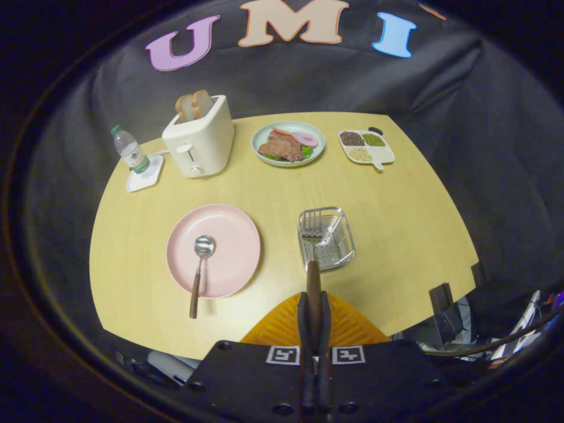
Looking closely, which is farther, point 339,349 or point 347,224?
point 347,224

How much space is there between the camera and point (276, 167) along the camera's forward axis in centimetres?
50.0

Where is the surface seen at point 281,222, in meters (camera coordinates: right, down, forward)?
(-0.002, 0.027, 0.418)

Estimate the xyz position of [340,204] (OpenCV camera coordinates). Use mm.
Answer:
(136, -19, 436)

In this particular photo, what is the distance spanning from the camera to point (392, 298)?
0.309 m

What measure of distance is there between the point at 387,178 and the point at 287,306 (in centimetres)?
50.5

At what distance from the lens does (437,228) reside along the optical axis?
0.386m

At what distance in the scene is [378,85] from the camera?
1.786 ft

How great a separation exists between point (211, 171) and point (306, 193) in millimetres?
253

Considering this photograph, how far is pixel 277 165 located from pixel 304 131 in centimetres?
17.9

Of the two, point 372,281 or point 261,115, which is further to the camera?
point 261,115

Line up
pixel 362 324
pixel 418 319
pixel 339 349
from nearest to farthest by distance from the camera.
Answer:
pixel 339 349 < pixel 362 324 < pixel 418 319

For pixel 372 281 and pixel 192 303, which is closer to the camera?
pixel 192 303

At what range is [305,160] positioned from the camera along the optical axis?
471mm

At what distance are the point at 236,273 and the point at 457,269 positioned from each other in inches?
21.26

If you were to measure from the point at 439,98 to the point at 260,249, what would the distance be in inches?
39.33

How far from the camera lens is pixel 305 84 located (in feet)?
1.883

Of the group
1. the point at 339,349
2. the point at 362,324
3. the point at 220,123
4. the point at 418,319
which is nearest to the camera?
the point at 339,349

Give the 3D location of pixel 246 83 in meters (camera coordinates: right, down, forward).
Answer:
(-0.160, -0.544, 0.554)

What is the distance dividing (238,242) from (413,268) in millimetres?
392

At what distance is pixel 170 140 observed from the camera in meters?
0.344

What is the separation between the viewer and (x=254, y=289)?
0.341m

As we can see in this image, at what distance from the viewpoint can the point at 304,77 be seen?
54.6 cm
